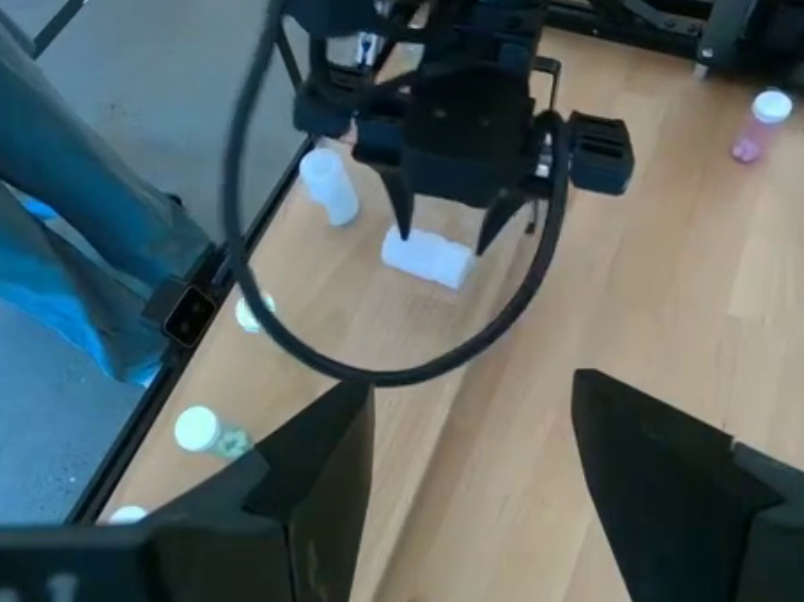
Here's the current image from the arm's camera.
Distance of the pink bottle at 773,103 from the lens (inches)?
From where the picture was taken, the pink bottle at 773,103 is about 17.5 in away.
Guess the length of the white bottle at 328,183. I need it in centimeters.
Tip to tip, the white bottle at 328,183 measures about 6.4 cm.
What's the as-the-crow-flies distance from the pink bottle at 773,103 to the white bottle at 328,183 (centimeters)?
The Euclidean distance from the pink bottle at 773,103 to the white bottle at 328,183 measures 34.9 cm.
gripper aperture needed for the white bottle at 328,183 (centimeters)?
A grasp on the white bottle at 328,183 requires a jaw opening of about 3.2 cm.
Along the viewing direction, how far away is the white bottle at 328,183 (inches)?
Along the camera's viewing axis, the white bottle at 328,183 is 16.6 in out.
